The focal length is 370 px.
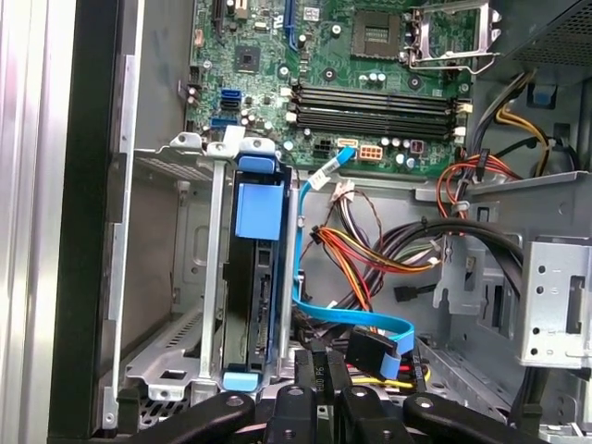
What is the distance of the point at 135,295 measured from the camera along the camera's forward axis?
0.235 metres

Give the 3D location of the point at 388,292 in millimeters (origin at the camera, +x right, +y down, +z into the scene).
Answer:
(86, 61, 337)

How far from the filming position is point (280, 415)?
0.315 feet

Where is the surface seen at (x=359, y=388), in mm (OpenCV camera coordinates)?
(20, 51, 115)

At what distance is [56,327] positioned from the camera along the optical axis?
160 millimetres

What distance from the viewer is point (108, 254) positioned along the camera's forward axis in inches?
6.49

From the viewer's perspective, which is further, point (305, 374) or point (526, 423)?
point (526, 423)

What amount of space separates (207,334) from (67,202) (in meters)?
0.088

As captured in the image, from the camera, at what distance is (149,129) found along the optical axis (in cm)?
24.8

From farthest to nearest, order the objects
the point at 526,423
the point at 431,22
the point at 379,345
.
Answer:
1. the point at 431,22
2. the point at 526,423
3. the point at 379,345

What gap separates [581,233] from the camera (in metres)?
0.188

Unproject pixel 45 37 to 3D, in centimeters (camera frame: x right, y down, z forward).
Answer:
(-22.7, -17.1, 32.7)

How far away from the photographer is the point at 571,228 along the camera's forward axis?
19.5 centimetres

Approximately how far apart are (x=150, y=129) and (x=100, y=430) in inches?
7.14

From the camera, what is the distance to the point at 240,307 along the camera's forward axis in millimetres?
182

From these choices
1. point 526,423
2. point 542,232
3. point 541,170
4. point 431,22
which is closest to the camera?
point 526,423

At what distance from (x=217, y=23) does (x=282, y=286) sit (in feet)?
0.785

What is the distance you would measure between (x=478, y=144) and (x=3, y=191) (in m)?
0.427

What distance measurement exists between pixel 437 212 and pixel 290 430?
0.284m

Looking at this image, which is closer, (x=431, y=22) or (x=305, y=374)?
(x=305, y=374)

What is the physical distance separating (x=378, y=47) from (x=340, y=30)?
36 mm

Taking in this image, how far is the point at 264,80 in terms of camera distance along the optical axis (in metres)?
0.316

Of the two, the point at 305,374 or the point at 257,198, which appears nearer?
the point at 305,374
